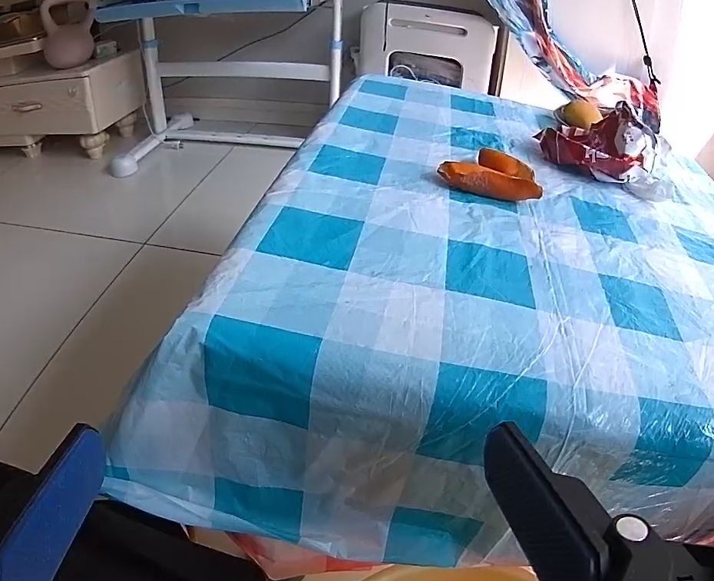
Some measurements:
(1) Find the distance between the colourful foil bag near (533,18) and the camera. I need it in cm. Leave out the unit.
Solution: 97.4
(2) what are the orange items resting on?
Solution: They're on a table covered with a shiny checked plastic cloth.
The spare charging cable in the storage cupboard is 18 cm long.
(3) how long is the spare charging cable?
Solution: The spare charging cable is 18 cm long.
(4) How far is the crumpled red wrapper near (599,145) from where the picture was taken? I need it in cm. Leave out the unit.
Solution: 41.3
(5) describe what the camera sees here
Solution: A table with a blue and white checked cover holds two orange pieces, a crumpled red wrapper and a yellowish round item, with gripper jaws at the bottom edge and furniture on a tiled floor behind.
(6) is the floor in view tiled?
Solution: Yes, the floor has large pale tiles.
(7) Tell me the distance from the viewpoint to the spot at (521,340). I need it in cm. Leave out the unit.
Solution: 23.4
